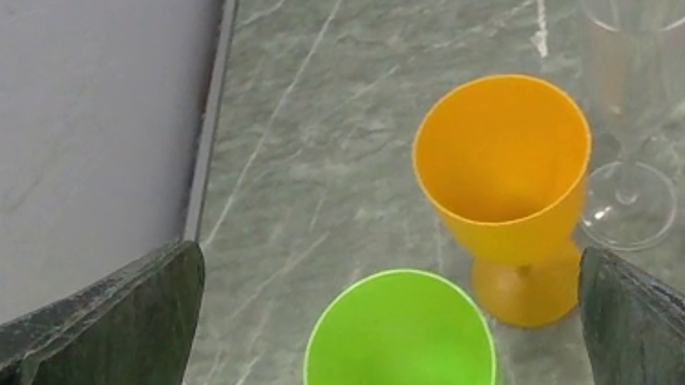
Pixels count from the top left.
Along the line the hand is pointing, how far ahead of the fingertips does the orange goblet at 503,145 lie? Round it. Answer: 0.18 metres
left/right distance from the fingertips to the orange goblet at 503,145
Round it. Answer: 0.06 metres to the right
